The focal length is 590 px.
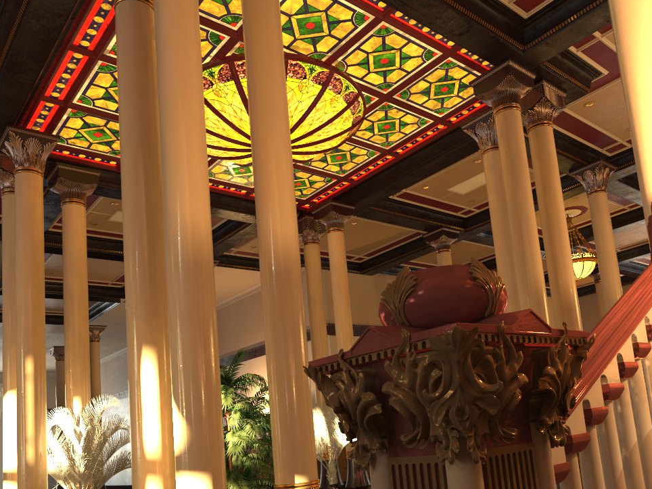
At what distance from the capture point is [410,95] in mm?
9322

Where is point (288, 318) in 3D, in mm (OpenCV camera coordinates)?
(-298, 602, 4816)

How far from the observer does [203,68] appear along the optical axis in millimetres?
8178

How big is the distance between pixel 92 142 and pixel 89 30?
105 inches

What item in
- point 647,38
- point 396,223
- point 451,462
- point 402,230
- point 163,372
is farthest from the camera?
point 402,230

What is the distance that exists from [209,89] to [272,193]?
3760 mm

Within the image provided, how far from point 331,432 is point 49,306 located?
1220cm

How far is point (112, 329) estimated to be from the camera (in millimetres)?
23651

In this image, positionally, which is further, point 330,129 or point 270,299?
point 330,129

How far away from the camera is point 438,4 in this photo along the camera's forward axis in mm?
7077

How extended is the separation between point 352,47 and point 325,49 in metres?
0.35

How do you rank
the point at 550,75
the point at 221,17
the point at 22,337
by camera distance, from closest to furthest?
the point at 221,17 → the point at 22,337 → the point at 550,75

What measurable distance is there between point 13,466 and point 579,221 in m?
14.0

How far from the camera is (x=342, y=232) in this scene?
12251mm

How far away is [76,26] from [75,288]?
3878 millimetres

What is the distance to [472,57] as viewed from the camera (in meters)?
8.54

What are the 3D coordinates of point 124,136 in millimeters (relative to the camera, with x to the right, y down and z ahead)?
(-1753, -913, 5495)

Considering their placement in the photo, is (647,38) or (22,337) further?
(22,337)

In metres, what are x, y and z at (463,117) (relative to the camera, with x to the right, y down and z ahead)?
(2.25, -2.07, 10.04)

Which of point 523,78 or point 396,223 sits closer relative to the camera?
point 523,78

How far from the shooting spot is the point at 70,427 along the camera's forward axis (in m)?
8.02

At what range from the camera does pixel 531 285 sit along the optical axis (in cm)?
742

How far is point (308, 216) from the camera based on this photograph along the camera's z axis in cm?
1272
